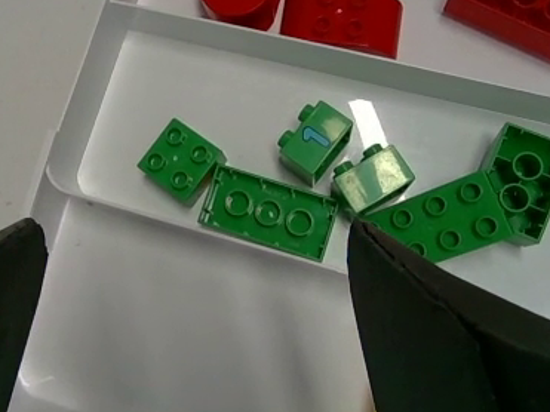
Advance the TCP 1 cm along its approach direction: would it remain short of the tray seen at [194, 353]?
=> Yes.
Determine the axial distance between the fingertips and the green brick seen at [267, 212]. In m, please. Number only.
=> 0.085
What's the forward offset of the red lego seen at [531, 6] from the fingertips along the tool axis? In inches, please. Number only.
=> 6.1
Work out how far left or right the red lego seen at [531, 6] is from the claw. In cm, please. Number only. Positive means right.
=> 15.5
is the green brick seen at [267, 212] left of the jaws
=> No.
